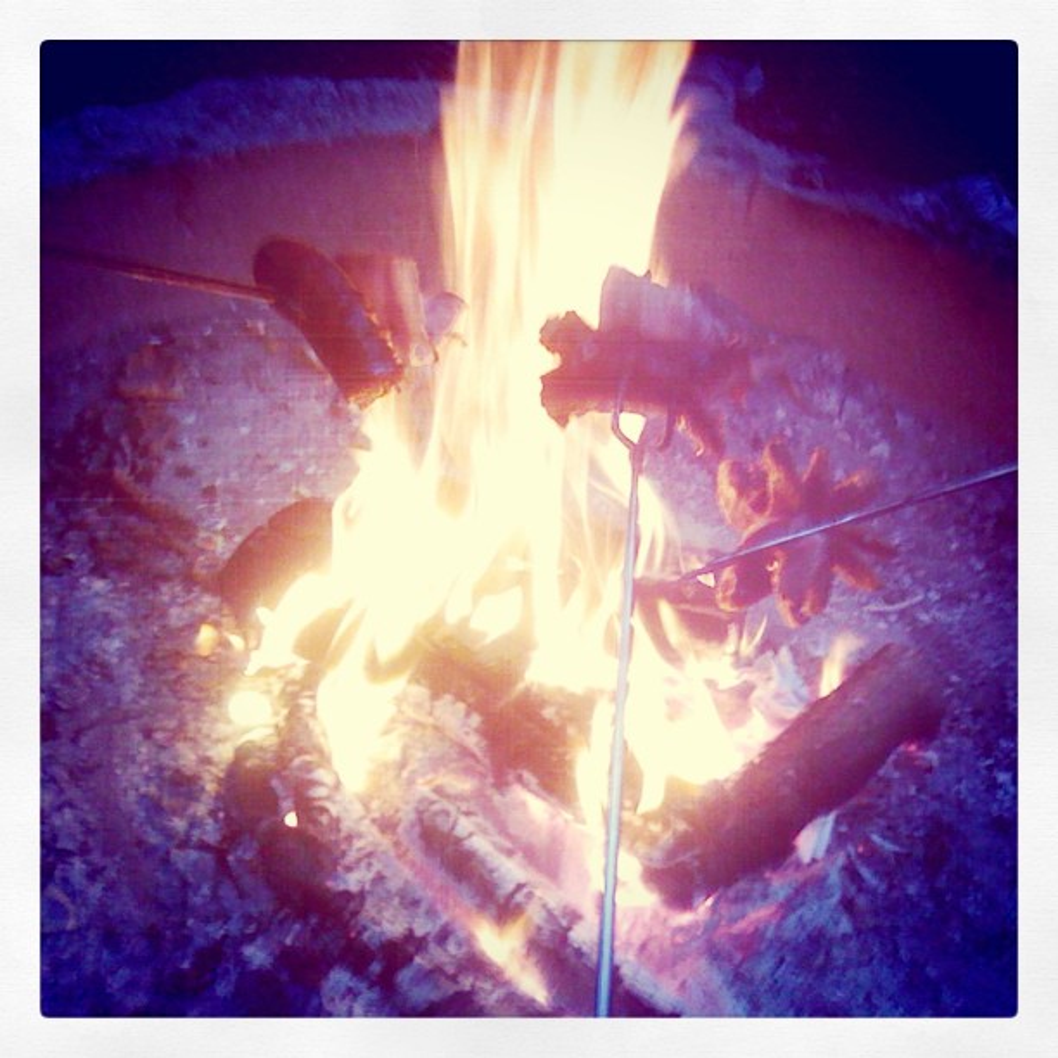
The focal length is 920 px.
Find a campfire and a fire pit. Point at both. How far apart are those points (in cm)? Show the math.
Campfire: at (550, 590), depth ≈ 71.0 cm
Fire pit: at (512, 633), depth ≈ 70.9 cm
Gap across the image ≈ 4.4 cm
Depth gap = 71.0 - 70.9 = 0.1 cm
Total distance = sqrt(gap across the image^2 + depth gap^2) = sqrt(4.4^2 + 0.1^2) = 4.4 cm
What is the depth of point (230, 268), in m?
0.690
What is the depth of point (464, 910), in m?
0.699
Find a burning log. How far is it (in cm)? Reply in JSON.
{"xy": [785, 780], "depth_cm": 69.8}
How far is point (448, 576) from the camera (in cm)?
71.1
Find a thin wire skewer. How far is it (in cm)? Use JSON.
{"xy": [844, 522], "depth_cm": 70.3}
